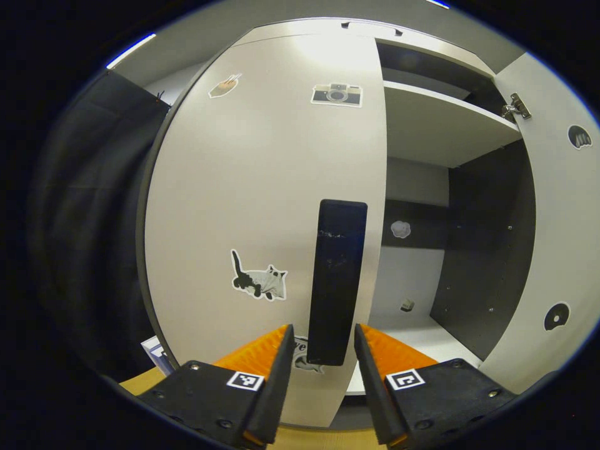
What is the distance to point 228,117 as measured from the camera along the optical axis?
0.570 feet

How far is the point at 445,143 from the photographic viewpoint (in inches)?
10.49

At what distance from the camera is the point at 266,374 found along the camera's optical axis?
0.074m

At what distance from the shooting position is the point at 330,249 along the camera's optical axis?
0.121 meters

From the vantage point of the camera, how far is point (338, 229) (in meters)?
0.120

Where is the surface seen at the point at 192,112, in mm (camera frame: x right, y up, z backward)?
(-138, 156, -183)

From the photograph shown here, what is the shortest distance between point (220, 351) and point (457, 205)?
54.6 cm

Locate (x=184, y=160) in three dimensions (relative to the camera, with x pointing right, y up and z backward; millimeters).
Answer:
(-126, 77, -180)

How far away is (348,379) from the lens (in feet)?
0.500

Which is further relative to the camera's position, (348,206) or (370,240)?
(370,240)

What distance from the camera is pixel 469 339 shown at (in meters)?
0.220

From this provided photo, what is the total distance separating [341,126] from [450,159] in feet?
1.153

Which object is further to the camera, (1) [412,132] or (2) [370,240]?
(1) [412,132]

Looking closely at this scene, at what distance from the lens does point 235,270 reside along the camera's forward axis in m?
0.170

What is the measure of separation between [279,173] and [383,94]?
0.464 ft

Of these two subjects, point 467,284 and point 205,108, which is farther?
point 467,284

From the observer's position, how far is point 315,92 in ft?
0.524

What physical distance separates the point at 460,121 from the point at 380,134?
18.1 centimetres

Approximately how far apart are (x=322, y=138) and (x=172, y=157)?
16.8cm

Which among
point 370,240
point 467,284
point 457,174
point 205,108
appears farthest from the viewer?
point 457,174

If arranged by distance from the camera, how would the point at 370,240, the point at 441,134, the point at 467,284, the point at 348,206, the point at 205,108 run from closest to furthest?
the point at 348,206
the point at 370,240
the point at 205,108
the point at 441,134
the point at 467,284

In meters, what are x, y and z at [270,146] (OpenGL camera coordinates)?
(-0.028, 0.079, -0.165)

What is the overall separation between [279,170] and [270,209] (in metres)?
0.038
